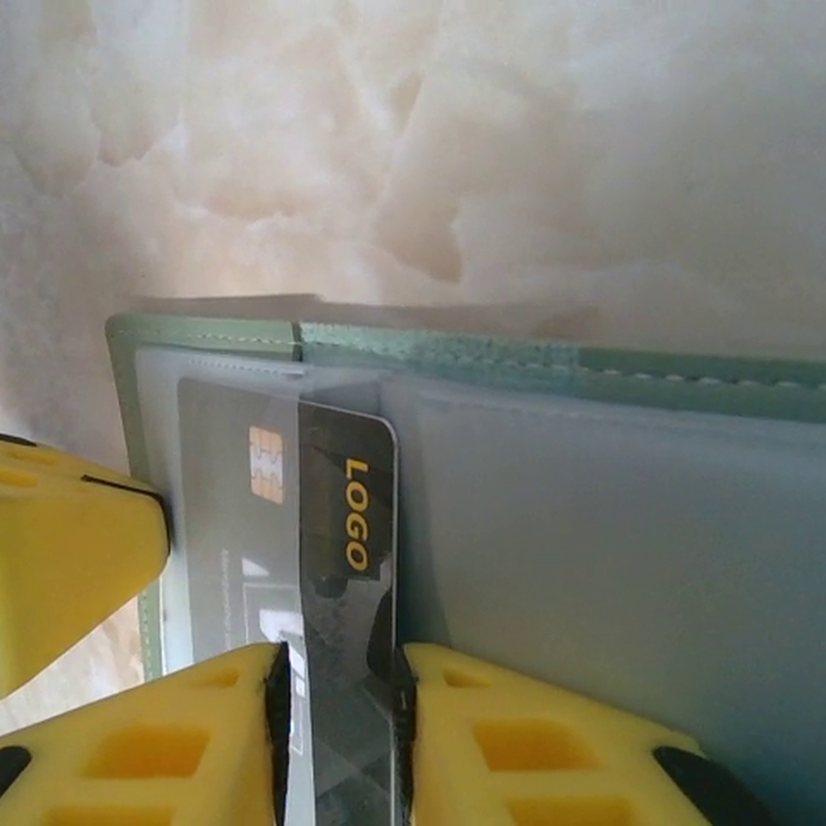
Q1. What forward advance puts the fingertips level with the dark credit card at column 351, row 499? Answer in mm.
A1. 11 mm

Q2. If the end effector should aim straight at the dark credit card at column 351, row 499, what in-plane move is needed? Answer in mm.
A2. 1 mm right; 22 mm up

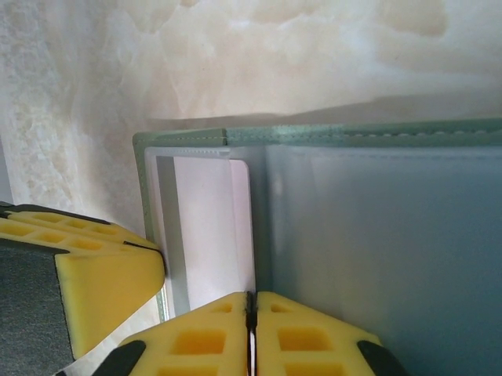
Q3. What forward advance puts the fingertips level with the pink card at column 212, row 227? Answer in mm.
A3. 26 mm

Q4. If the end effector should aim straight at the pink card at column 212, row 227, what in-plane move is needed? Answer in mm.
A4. 15 mm left; 12 mm up

